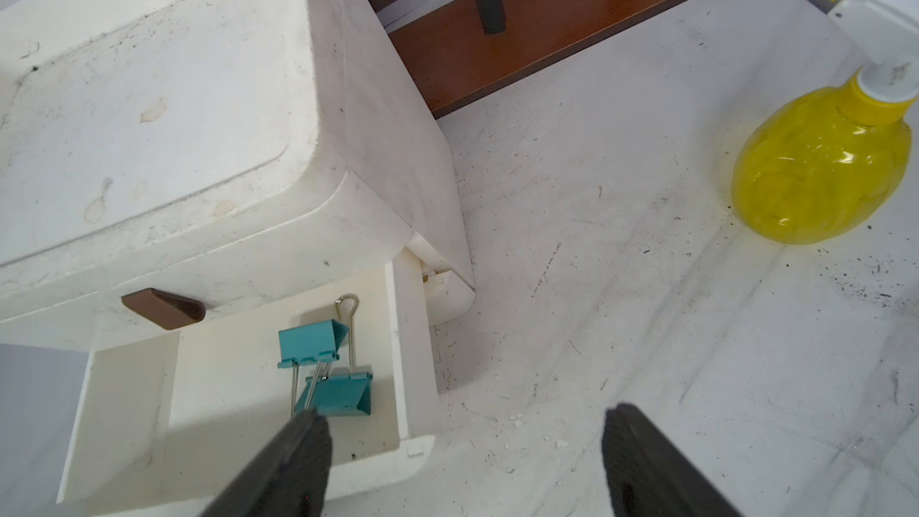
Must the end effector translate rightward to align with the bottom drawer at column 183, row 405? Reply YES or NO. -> NO.
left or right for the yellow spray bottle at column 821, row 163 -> right
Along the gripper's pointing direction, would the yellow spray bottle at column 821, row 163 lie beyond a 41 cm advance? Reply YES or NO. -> NO.
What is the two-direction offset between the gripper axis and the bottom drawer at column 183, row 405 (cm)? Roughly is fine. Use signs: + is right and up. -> -23, -20
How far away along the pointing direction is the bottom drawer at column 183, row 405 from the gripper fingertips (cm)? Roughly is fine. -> 16
